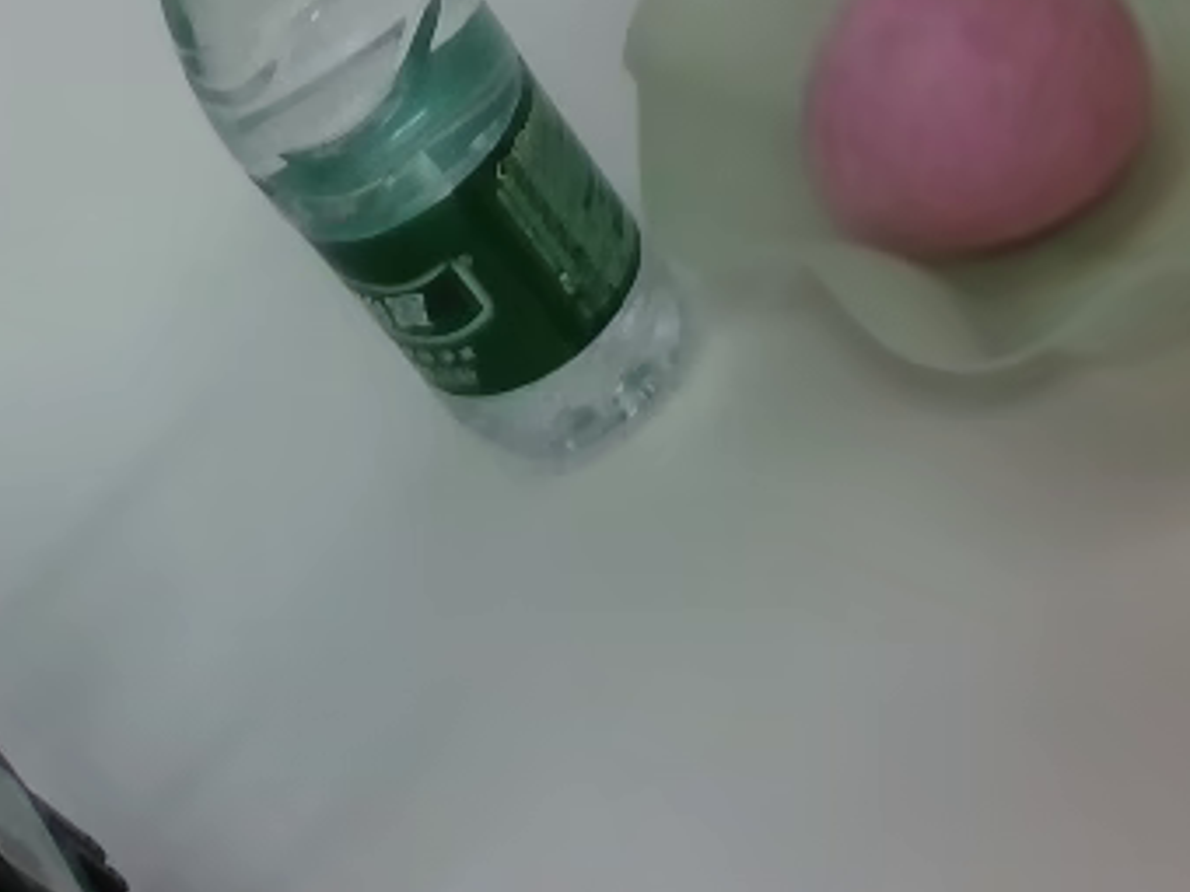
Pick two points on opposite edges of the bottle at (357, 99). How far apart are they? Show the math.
Physical span ≈ 5.7 cm
Opposite edges: (252, 179), (484, 4)
Apparent span = √((484 − 252)² + (179 − 4)²) = 291 px
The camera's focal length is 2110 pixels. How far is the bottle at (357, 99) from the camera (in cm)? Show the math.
Distance = focal length × physical span / apparent span = 2110 × 5.7 / 291 = 41.3 cm
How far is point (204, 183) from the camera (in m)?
0.63
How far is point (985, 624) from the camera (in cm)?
38.4
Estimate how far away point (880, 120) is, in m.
0.41
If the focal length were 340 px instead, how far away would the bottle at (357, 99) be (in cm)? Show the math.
Distance = focal length × physical span / apparent span = 340 × 5.7 / 291 = 6.7 cm
